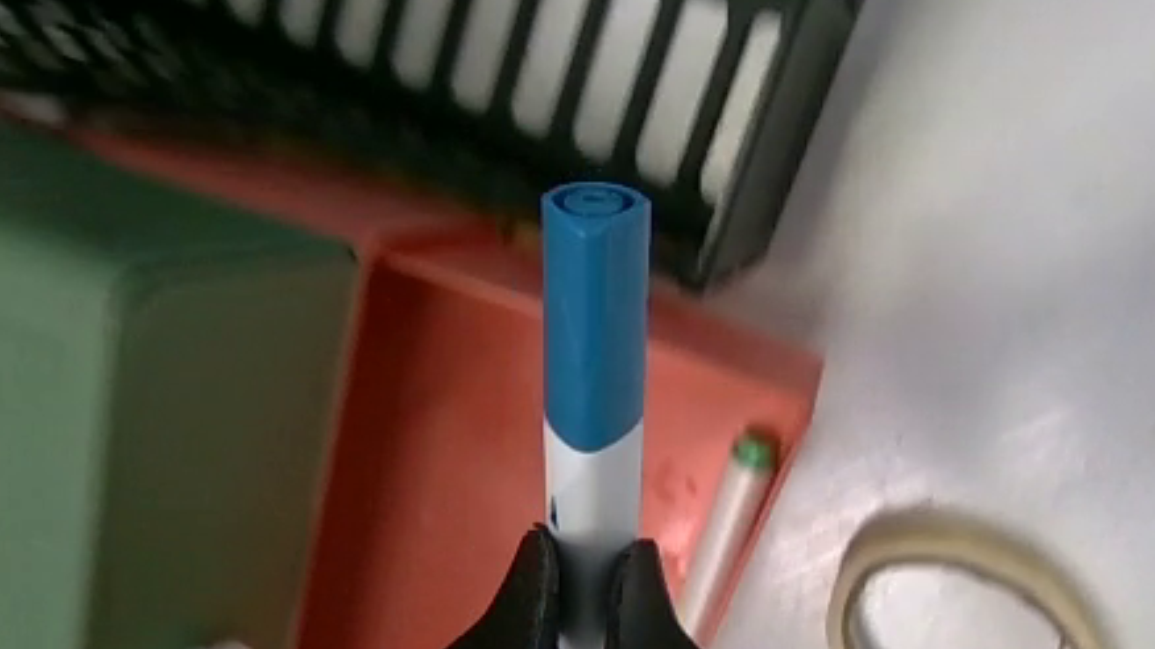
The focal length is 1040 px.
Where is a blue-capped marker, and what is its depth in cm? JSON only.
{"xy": [594, 220], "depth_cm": 11.2}
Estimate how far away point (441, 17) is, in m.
0.351
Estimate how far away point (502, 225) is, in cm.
27.7
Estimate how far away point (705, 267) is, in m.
0.261
